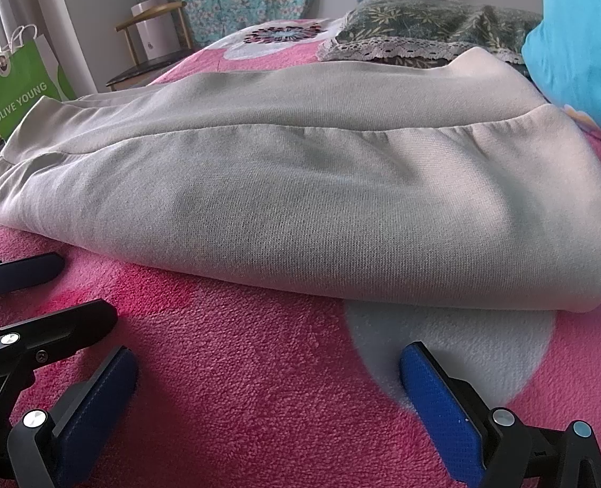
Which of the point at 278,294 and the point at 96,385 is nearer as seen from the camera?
the point at 96,385

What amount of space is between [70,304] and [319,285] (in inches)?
4.82

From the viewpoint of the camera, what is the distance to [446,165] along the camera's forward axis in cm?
12.1

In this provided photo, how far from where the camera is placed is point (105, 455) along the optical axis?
3.11 inches

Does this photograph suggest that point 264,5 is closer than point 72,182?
No

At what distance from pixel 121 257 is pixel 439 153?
14.6 cm

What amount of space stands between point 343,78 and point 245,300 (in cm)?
13.8

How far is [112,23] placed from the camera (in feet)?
4.621

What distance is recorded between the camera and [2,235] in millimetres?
177

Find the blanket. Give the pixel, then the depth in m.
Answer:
(261, 417), 0.092 m

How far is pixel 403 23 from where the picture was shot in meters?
0.312

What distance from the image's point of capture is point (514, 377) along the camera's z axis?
0.094 meters

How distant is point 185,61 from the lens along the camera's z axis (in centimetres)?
40.8

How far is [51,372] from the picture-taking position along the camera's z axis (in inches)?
4.16

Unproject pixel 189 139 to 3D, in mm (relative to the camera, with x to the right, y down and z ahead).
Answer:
(-53, -51, 146)

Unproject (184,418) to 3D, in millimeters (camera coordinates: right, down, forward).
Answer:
(-37, 58, 91)

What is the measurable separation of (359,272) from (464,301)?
3.9 cm

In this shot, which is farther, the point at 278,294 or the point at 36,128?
the point at 36,128
